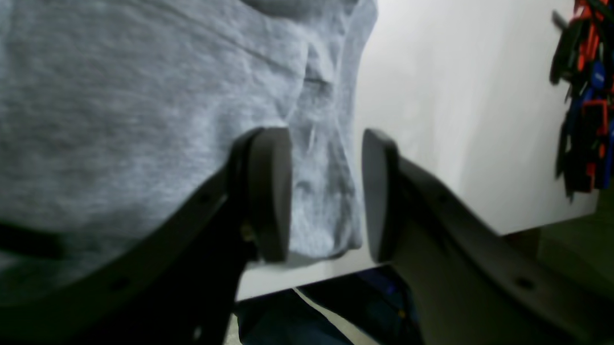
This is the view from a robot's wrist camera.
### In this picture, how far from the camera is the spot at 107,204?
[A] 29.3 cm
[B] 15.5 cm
B

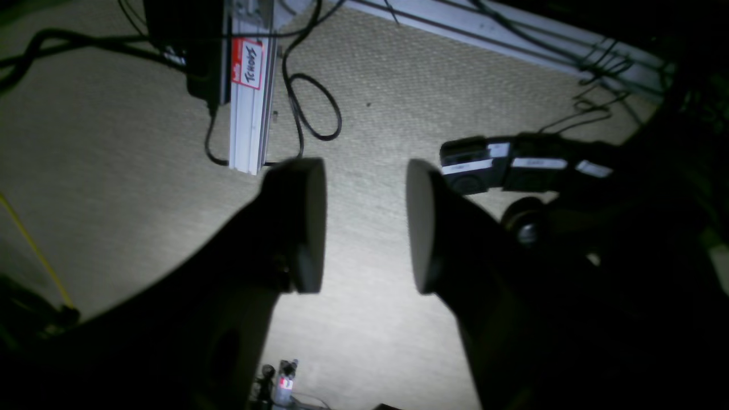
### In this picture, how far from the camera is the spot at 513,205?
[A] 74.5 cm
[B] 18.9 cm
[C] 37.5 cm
A

